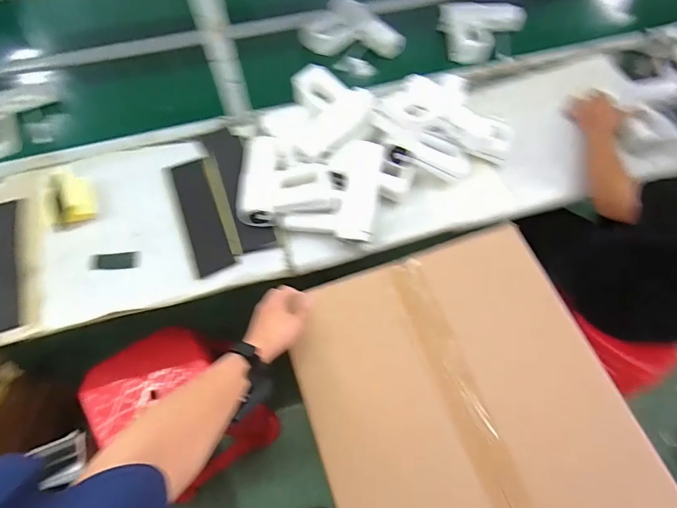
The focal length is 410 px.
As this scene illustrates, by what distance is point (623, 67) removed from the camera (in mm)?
1102

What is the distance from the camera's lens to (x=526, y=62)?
121.9 centimetres

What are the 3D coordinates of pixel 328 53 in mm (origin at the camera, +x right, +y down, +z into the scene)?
(-29, -581, 1197)

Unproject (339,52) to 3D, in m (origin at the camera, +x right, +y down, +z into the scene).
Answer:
(0.003, -0.591, 1.214)

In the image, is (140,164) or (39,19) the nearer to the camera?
(140,164)

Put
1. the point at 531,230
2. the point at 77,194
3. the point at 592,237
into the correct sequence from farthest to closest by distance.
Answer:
the point at 531,230
the point at 592,237
the point at 77,194

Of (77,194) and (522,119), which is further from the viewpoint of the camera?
(522,119)

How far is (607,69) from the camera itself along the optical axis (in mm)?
1113

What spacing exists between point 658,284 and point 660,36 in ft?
2.215

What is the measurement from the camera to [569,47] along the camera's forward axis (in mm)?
1187

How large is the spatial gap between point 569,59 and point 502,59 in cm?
17.9

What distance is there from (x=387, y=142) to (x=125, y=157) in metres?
0.586

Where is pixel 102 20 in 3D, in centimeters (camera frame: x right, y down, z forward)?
(-99.5, -98.4, 174.6)

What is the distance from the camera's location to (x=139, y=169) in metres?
0.936

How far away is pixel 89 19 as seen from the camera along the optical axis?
5.641 feet

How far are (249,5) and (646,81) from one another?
1275mm

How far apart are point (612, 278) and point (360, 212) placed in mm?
806

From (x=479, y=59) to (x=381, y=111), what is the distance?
48.7 cm

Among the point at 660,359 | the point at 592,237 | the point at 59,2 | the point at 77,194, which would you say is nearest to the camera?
the point at 77,194

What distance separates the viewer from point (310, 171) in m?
0.847

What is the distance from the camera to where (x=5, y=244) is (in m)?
0.879

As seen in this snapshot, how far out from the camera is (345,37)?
1169 mm

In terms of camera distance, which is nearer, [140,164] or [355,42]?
[140,164]
